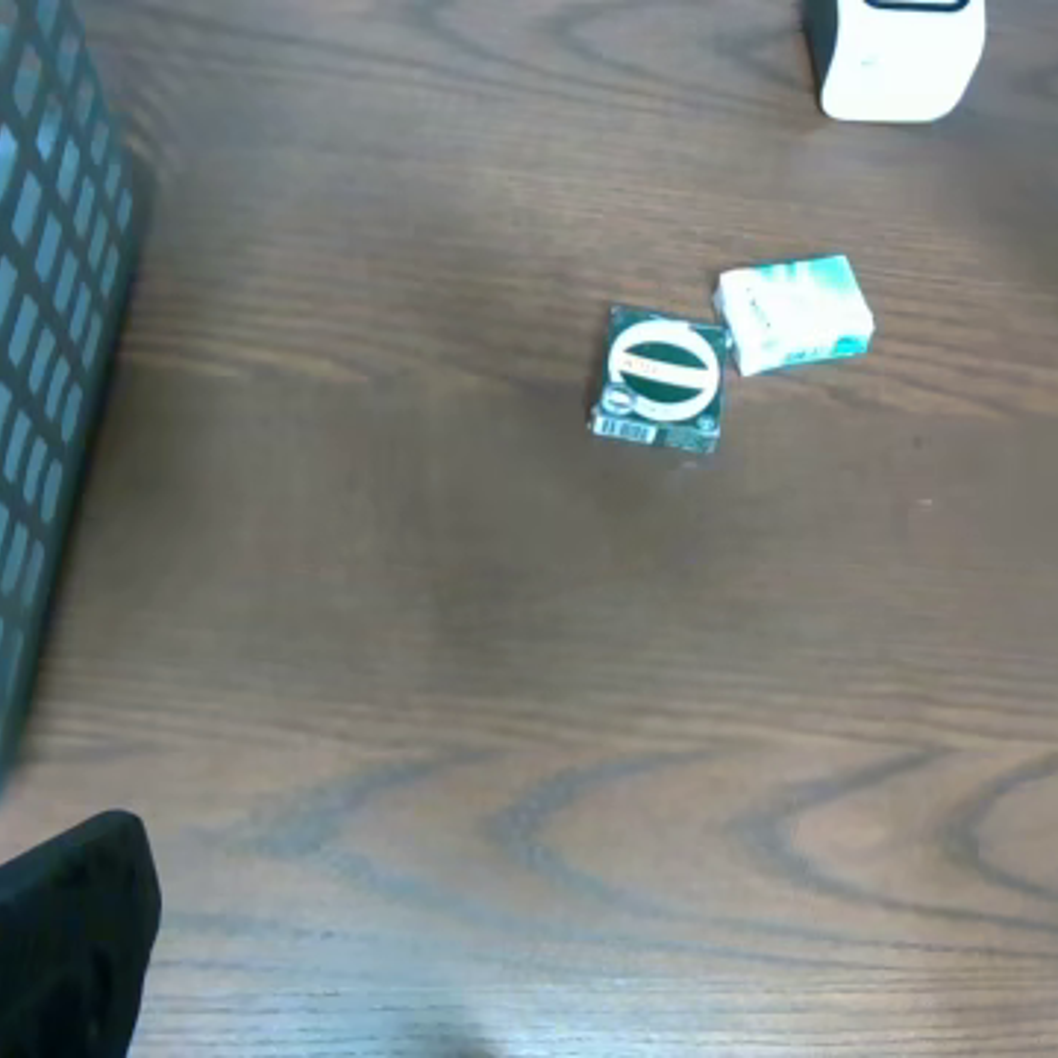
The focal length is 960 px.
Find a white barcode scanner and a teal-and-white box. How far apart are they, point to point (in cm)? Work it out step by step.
White barcode scanner: pixel (891, 45), depth ≈ 53.7 cm
Teal-and-white box: pixel (794, 310), depth ≈ 49.3 cm
Difference in the image plane ≈ 17.3 cm
Depth difference = 53.7 − 49.3 = 4.4 cm
Distance = √(difference in the image plane² + depth difference²) = √(17.3² + 4.4²) = 17.9 cm
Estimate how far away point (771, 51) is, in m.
0.593
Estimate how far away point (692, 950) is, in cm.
41.3
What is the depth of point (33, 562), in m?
0.386
